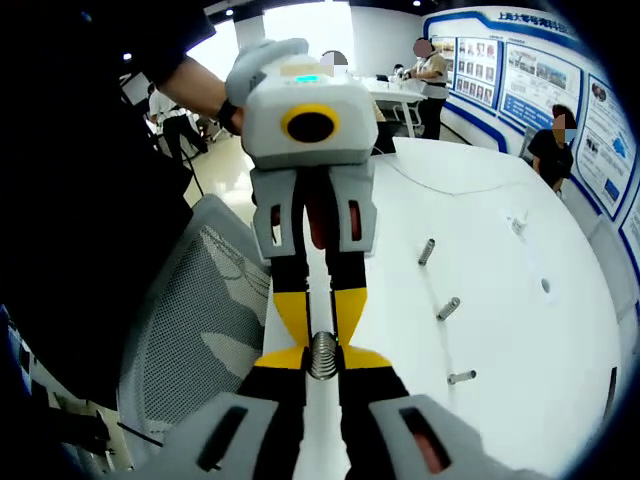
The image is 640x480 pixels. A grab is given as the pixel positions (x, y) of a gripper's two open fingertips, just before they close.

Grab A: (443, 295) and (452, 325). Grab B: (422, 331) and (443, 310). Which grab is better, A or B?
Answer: A

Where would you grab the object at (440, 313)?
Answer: [[442, 301], [452, 319]]

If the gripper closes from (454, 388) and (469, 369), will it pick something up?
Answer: Yes

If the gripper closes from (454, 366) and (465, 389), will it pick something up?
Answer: Yes

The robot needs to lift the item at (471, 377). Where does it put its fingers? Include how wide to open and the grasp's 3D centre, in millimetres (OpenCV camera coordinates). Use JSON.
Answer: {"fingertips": [[451, 387], [469, 368]], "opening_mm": 39, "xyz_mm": [179, 169, 191]}

